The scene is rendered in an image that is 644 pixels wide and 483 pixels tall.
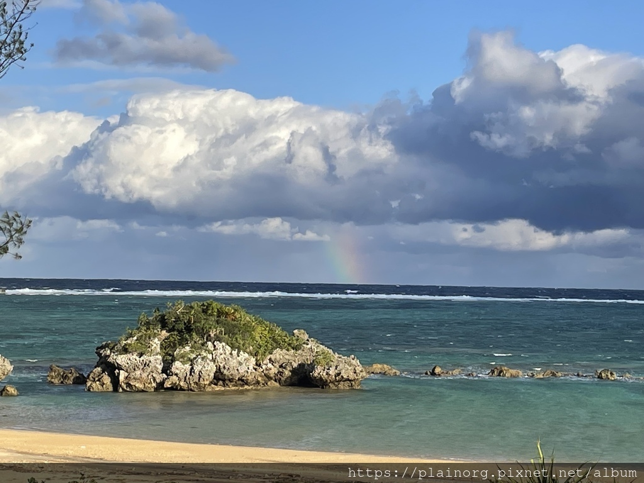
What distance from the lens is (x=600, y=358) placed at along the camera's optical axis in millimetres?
47906

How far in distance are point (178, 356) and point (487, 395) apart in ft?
38.2

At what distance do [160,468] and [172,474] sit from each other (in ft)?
3.74

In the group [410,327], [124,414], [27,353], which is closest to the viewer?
[124,414]

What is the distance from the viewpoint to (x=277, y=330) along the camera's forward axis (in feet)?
106

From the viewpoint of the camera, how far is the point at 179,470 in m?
16.2

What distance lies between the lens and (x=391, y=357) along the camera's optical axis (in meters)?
44.4

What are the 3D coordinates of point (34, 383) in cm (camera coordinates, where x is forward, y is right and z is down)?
(3148, -1130, 559)

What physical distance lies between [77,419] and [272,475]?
10.6 metres

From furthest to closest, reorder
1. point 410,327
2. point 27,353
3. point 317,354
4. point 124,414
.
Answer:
point 410,327 → point 27,353 → point 317,354 → point 124,414

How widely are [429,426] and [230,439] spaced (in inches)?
241

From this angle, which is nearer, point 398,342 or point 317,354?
point 317,354

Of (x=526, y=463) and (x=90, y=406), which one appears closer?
(x=526, y=463)

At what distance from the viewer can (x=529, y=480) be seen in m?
9.29

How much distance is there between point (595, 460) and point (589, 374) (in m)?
19.2

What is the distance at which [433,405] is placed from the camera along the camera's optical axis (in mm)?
27516

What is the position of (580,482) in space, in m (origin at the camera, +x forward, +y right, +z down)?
(9.29, 3.00, 2.79)

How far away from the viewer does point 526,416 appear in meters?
26.2

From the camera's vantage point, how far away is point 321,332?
208ft

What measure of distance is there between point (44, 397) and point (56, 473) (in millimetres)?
13689

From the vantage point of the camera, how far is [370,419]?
81.2ft

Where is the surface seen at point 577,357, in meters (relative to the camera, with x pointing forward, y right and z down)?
(47.81, 15.25, 6.92)

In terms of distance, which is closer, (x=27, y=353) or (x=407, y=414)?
(x=407, y=414)
